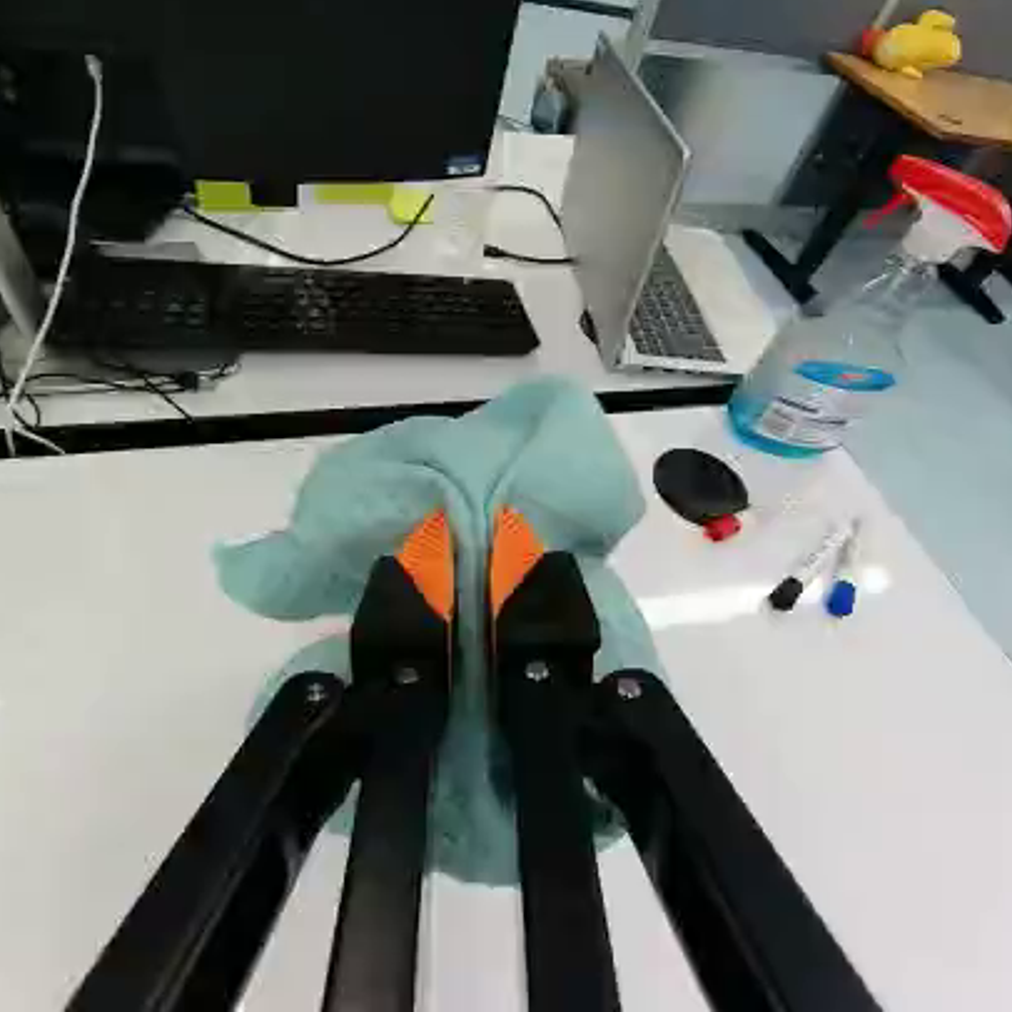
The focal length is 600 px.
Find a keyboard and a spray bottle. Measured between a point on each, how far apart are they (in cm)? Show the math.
Keyboard: pixel (297, 305), depth ≈ 57.4 cm
Spray bottle: pixel (843, 327), depth ≈ 48.7 cm
Offset in the image plane ≈ 47.2 cm
Depth offset = 57.4 − 48.7 = 8.7 cm
Distance = √(offset in the image plane² + depth offset²) = √(47.2² + 8.7²) = 48.0 cm
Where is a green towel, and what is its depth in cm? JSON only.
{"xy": [507, 452], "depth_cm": 18.6}
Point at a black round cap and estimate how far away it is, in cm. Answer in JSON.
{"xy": [699, 484], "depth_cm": 54.0}
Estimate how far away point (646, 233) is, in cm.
51.1
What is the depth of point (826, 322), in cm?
49.4
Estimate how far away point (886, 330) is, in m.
0.480
